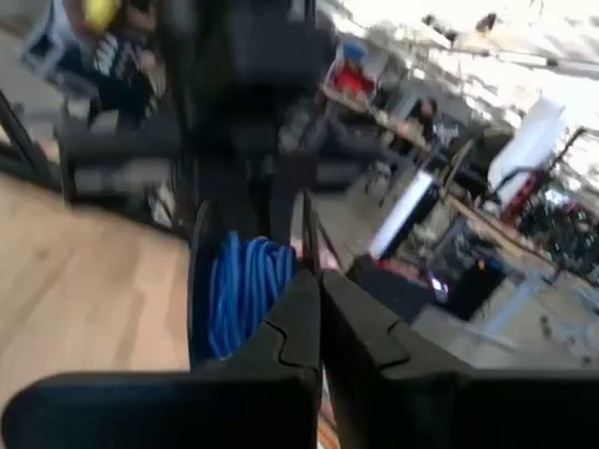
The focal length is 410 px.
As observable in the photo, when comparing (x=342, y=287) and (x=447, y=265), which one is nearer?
(x=342, y=287)

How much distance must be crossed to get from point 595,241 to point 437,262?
3.920 feet

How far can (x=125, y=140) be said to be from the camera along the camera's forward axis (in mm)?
187

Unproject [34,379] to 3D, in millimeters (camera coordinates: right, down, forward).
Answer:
(-235, 137, 340)

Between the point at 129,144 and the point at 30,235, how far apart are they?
403mm

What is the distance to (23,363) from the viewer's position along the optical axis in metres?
0.348

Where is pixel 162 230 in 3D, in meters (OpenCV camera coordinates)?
(-0.228, 0.009, 0.655)

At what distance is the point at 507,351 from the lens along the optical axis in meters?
3.316

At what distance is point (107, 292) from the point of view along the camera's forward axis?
47.8cm

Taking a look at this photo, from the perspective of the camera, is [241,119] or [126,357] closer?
[241,119]

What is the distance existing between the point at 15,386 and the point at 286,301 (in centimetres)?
36.5

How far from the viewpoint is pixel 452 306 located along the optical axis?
131.81 inches

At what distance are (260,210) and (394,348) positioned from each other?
160 mm

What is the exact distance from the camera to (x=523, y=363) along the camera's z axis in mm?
3254

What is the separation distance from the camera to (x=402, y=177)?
5011 mm

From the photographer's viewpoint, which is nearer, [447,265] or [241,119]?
[241,119]

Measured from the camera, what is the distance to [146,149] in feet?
0.634
